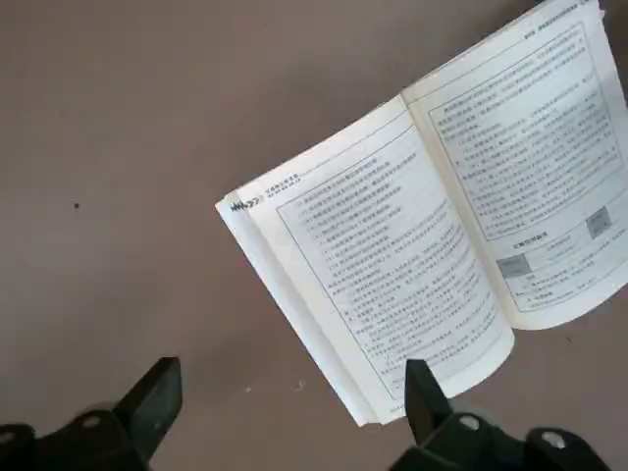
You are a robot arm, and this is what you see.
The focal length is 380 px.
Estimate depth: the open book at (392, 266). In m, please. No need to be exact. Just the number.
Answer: 0.28
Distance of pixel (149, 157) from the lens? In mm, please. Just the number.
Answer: 268
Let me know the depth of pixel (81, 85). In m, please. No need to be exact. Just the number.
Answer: 0.25
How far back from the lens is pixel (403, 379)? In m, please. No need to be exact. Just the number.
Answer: 0.32
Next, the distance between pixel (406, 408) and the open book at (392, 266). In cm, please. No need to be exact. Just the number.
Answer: 15
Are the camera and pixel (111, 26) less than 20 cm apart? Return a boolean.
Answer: False
